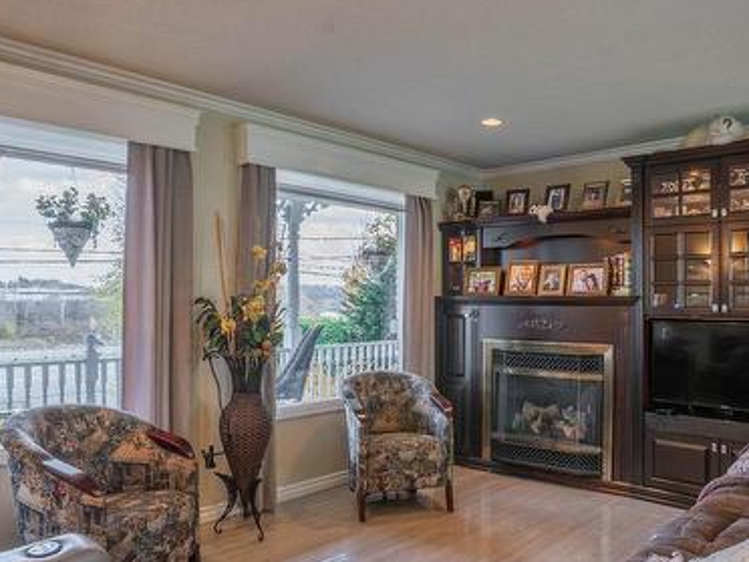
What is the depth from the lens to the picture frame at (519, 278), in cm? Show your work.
Edges: (522, 261), (522, 296)
Real span across the view ≈ 28.7 cm
Apparent span = 296 - 261 = 35 px
Focal length ≈ 620 px
Distance = focal length * real span / apparent span = 620 * 28.7 / 35 = 508.4 cm
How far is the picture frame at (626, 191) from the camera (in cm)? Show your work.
Edges: (626, 177), (625, 206)
Real span across the view ≈ 22.1 cm
Apparent span = sqrt((626 - 625)^2 + (206 - 177)^2) = 29 px
Distance = focal length * real span / apparent span = 620 * 22.1 / 29 = 472.5 cm
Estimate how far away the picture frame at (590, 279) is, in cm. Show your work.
Edges: (567, 279), (608, 280)
Real span across the view ≈ 32.5 cm
Apparent span = sqrt((608 - 567)^2 + (280 - 279)^2) = 41 px
Distance = focal length * real span / apparent span = 620 * 32.5 / 41 = 491.5 cm
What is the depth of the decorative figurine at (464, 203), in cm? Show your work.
Edges: (465, 184), (465, 218)
Real span across the view ≈ 29.9 cm
Apparent span = 218 - 184 = 34 px
Distance = focal length * real span / apparent span = 620 * 29.9 / 34 = 545.2 cm
